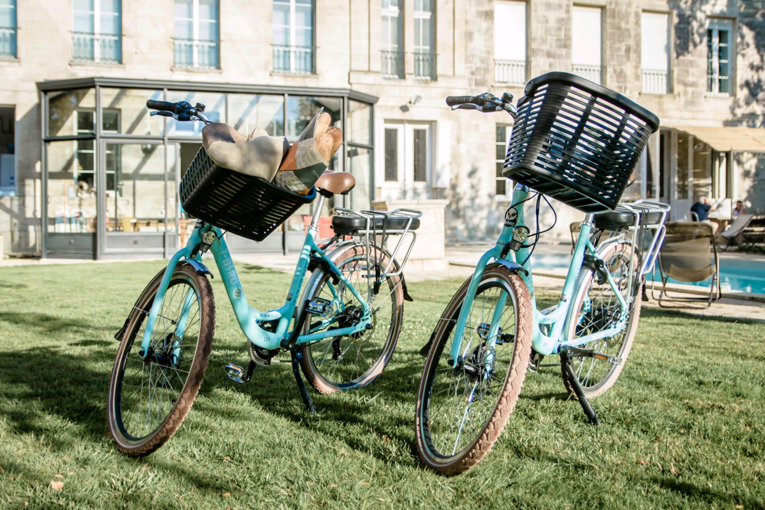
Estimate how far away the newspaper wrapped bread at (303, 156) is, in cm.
247.9
